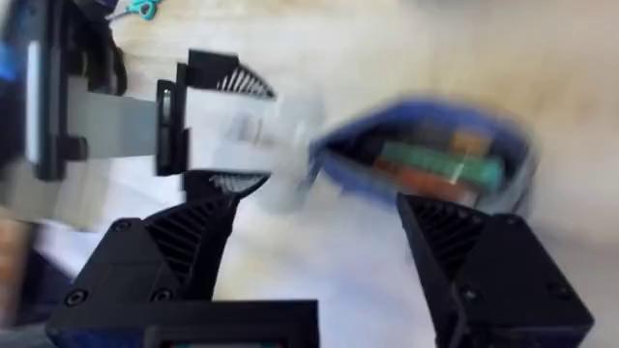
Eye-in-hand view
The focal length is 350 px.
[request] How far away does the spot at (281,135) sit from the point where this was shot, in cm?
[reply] 53.1 centimeters
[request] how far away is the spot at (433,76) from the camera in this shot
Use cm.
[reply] 42.9 centimeters
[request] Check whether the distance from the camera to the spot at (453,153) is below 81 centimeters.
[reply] yes
